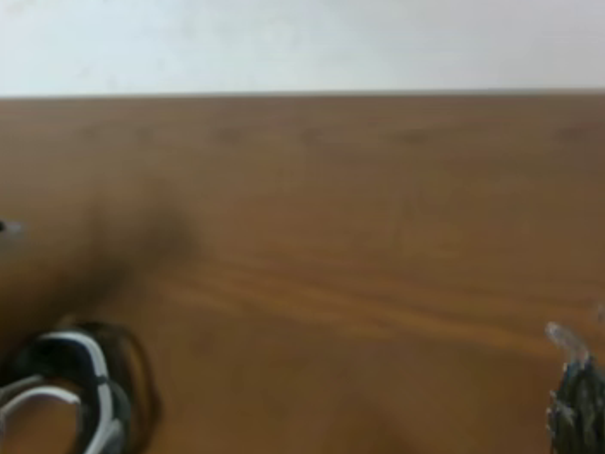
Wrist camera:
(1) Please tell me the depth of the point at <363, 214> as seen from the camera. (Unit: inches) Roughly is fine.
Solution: 17
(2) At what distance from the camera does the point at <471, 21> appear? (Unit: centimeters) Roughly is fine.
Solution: 54
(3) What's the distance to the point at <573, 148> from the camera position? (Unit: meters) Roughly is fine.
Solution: 0.47
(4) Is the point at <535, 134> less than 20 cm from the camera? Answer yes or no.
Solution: no
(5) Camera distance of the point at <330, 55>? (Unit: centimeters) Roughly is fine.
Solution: 60
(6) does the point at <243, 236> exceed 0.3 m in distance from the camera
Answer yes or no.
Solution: yes
